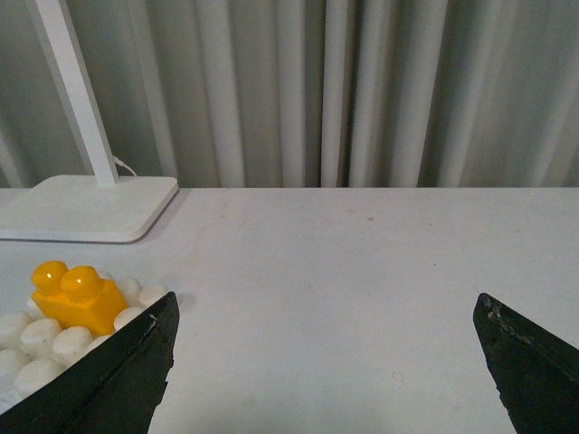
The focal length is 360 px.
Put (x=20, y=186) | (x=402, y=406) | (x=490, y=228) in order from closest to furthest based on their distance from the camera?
(x=402, y=406) → (x=490, y=228) → (x=20, y=186)

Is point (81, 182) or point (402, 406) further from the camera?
point (81, 182)

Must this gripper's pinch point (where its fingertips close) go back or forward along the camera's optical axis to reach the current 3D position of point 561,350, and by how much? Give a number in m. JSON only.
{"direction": "back", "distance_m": 0.025}

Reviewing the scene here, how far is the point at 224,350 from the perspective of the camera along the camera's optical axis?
300 mm

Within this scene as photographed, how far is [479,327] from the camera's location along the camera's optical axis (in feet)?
0.320

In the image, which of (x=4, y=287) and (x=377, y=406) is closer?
(x=377, y=406)

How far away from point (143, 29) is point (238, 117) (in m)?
0.167

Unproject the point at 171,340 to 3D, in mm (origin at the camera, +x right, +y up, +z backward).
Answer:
(-31, -32, -95)

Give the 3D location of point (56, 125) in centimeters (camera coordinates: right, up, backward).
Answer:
(-38.0, 15.7, -58.1)

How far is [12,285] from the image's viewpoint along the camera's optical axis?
1.254 ft

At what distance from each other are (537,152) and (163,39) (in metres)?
0.574

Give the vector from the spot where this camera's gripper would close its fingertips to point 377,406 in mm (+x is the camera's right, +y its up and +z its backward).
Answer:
(54, -109, -154)

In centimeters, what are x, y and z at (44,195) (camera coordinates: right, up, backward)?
(-36.3, 3.8, -52.8)

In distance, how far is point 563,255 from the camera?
1.305 ft

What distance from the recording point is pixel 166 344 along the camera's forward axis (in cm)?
9.0

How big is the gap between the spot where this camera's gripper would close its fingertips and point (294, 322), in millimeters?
235

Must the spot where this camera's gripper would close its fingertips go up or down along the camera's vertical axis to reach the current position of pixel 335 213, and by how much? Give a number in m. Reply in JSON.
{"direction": "up", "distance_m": 0.033}

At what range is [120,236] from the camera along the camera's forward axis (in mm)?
432

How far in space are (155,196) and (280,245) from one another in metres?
0.209

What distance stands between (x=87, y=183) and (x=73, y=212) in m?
0.098

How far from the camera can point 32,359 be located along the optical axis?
277mm

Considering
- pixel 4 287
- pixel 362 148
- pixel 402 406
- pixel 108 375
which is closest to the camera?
pixel 108 375

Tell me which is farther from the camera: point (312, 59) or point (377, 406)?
point (312, 59)

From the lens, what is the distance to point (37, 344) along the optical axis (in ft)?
0.897

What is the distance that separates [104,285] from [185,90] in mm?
356

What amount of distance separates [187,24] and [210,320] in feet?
1.318

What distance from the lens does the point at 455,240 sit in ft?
1.401
